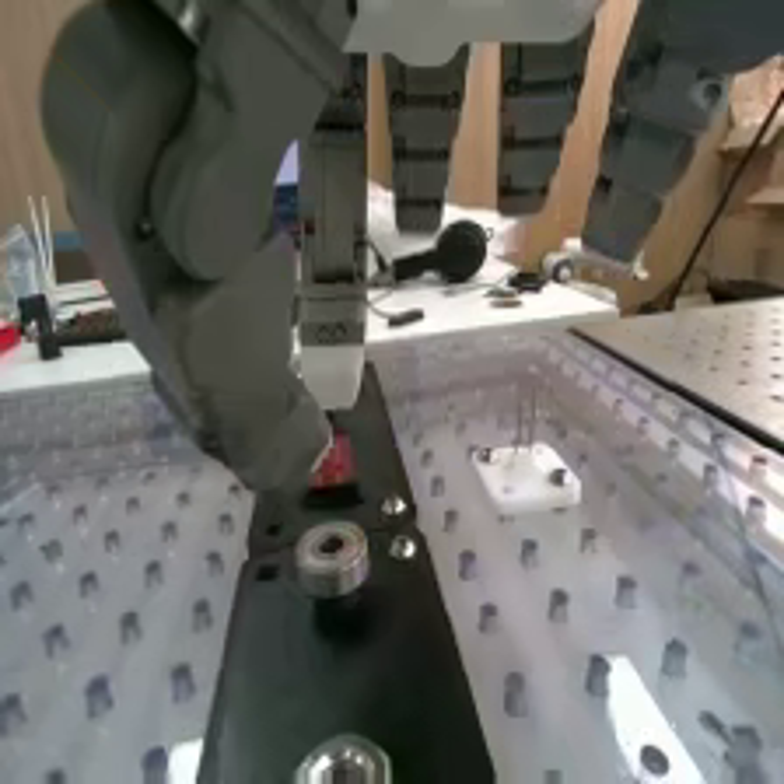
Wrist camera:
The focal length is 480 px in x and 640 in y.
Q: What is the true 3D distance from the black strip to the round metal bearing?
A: About 3.4 cm.
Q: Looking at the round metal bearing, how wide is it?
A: About 2.3 cm.
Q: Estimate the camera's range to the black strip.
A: About 13.2 cm.
